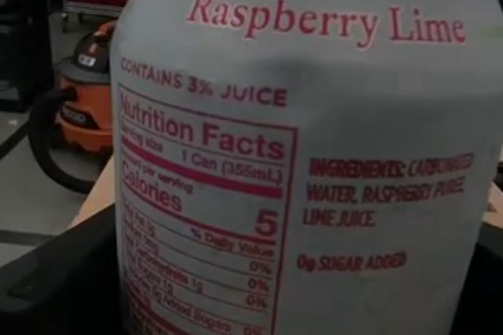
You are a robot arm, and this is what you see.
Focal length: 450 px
Hey, is the Spindrift can within 100 mm of your fingertips right now?
A. No
B. Yes
Answer: B.
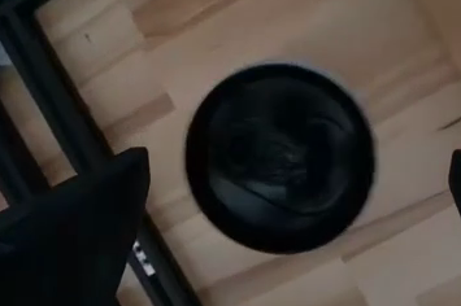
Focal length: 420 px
Hey, is the dark-topped can @ (281, 158) within 30 mm of your fingertips right now?
A. No
B. Yes
Answer: B.
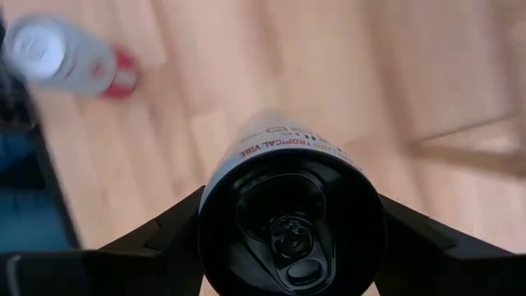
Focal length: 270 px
Hey, is the slim black-lidded can @ (289, 215) within 67 mm of your fingertips right now?
A. No
B. Yes
Answer: B.
